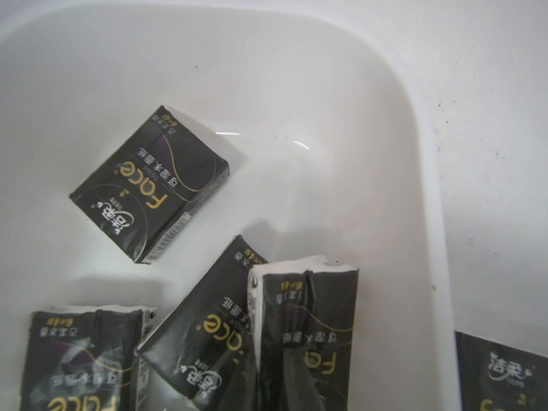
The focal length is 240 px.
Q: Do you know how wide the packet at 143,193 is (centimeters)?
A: Around 6.1 centimeters across.
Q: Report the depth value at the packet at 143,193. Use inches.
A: Its depth is about 4.6 inches.
